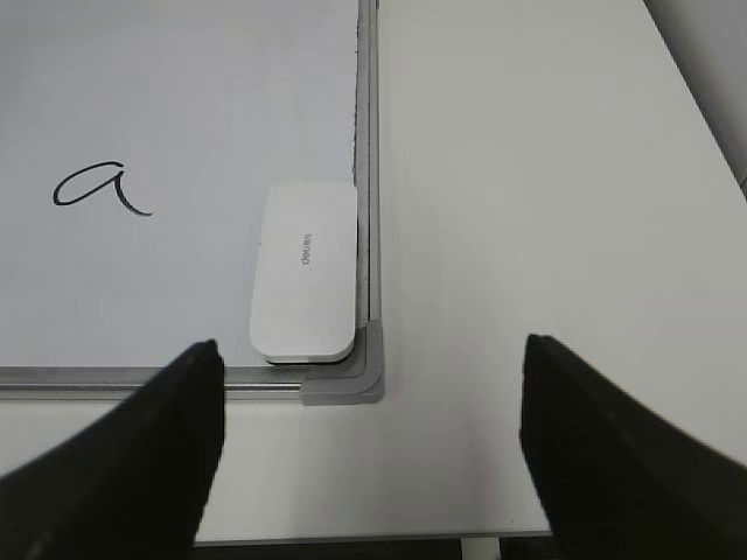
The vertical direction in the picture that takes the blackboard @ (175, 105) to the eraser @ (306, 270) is down.
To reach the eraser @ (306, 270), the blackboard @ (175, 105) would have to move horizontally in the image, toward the right.
